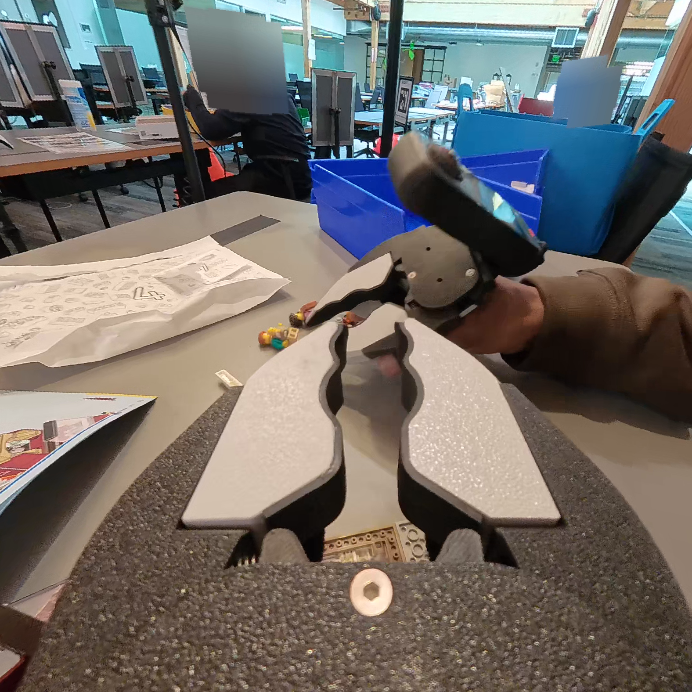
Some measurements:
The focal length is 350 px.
Q1. Could you estimate how far the spot at pixel x=393, y=470 is from the camera (inches)?
A1. approx. 9.2 in

Q2. Estimate how far from the lens the spot at pixel x=29, y=408 is. I need it in inches.
A2. approx. 9.9 in

Q3. Which lies at a shorter distance from the camera: the white paper bag located at x=102, y=300 or the spot at pixel x=37, y=243?
A3. the white paper bag located at x=102, y=300

